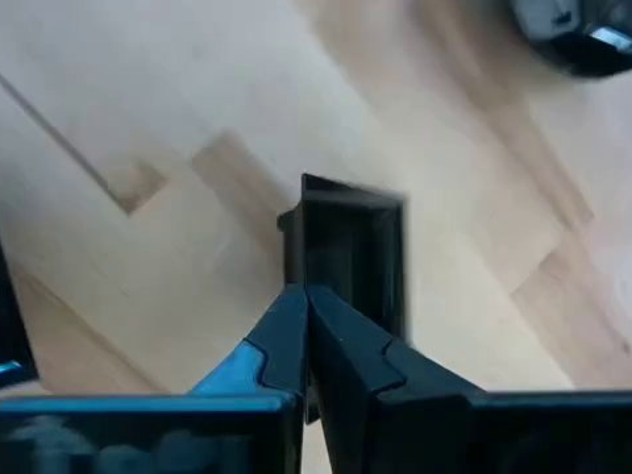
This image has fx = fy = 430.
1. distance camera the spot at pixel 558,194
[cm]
Roughly 19.2 cm from the viewpoint.
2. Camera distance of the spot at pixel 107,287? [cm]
Estimated at 13.0 cm.
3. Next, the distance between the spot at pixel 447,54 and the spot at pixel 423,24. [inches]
About 0.6 in, straight-line.
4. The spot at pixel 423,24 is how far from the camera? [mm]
162 mm.
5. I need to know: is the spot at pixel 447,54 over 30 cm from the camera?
No
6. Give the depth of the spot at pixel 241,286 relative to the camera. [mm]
I'd estimate 146 mm.
